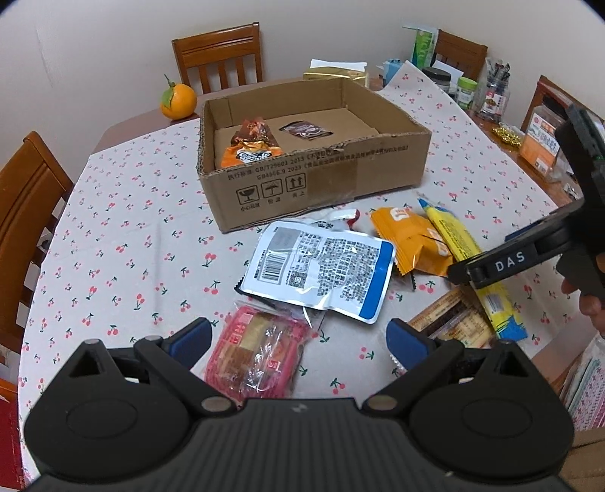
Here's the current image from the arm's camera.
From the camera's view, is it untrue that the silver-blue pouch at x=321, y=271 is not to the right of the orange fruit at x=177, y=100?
yes
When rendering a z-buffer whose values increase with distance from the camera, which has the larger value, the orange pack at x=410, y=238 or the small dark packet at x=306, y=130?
the small dark packet
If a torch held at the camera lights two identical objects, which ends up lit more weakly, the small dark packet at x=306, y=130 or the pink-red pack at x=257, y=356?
the small dark packet
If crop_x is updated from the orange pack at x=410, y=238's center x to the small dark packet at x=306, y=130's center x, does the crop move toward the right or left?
left
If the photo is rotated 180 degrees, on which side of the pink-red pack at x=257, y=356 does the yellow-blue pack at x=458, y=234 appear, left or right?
left
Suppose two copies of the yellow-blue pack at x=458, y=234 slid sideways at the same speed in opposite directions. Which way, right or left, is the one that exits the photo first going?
right
